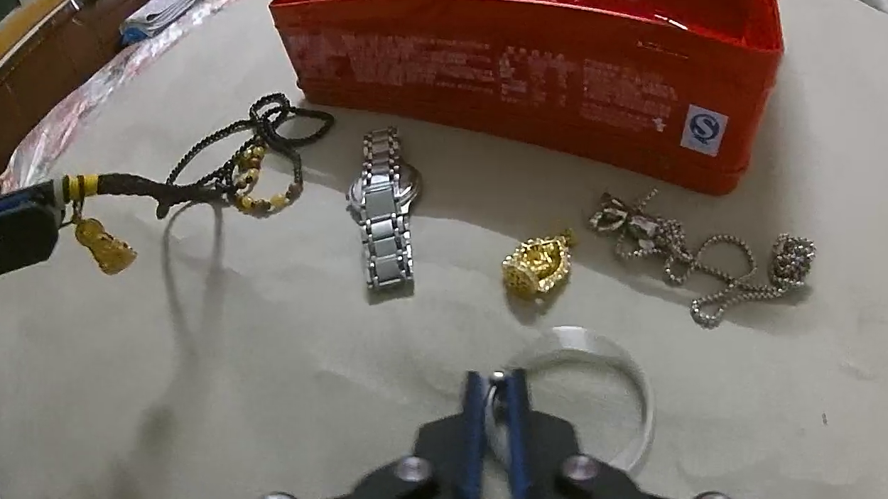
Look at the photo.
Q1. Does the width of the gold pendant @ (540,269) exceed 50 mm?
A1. nope

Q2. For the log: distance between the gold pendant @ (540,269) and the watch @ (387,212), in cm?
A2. approx 6.2 cm

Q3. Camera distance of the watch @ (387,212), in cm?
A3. Its depth is about 16.0 cm.

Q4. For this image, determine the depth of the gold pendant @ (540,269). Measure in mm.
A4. That's 142 mm.

